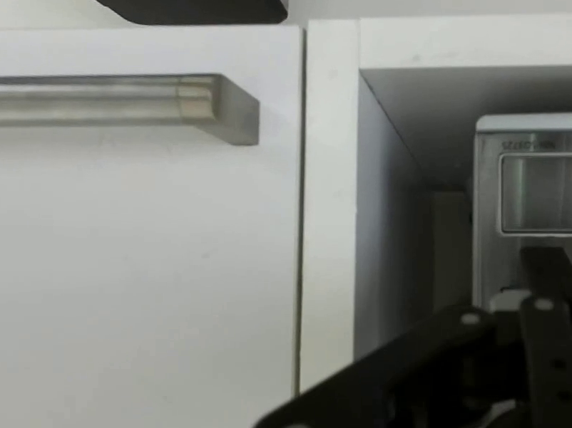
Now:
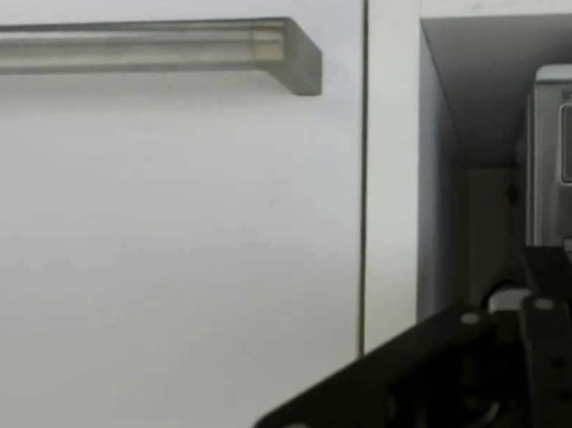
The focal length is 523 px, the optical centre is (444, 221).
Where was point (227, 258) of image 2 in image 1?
[159, 312]
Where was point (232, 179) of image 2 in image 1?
[165, 231]
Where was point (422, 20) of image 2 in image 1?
[361, 70]
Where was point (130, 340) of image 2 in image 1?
[56, 399]
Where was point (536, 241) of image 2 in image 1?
[475, 290]
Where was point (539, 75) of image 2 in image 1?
[479, 125]
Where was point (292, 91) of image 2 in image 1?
[227, 142]
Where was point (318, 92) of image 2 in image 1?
[255, 142]
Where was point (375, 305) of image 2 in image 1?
[312, 360]
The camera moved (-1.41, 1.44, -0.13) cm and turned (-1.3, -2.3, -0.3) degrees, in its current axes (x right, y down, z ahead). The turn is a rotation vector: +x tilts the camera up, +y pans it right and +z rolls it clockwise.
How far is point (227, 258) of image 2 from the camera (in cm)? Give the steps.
Same point in image 1: (159, 312)
Lens distortion: small
With the camera's turn undone = (159, 312) rotated by (1.3, 2.3, 0.3) degrees = (186, 297)
Parallax in x = 186 - 227 = -41 px
Pixels from centre = 186 - 444 = -258 px
Depth = (focal length * move right - pixels from centre * move ahead) / parallax = (523 * (-1.41) - (-258) * (-0.13)) / (-41) = (-737.43 - 33.54) / (-41) = -770.97 / (-41) = 18.8 cm
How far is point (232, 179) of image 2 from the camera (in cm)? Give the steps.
Same point in image 1: (165, 231)
Lens distortion: small
With the camera's turn undone = (165, 231) rotated by (1.3, 2.3, 0.3) degrees = (191, 218)
Parallax in x = 191 - 232 = -41 px
Pixels from centre = 191 - 444 = -253 px
Depth = (focal length * move right - pixels from centre * move ahead) / parallax = (523 * (-1.41) - (-253) * (-0.13)) / (-41) = (-737.43 - 32.89) / (-41) = -770.32 / (-41) = 18.8 cm
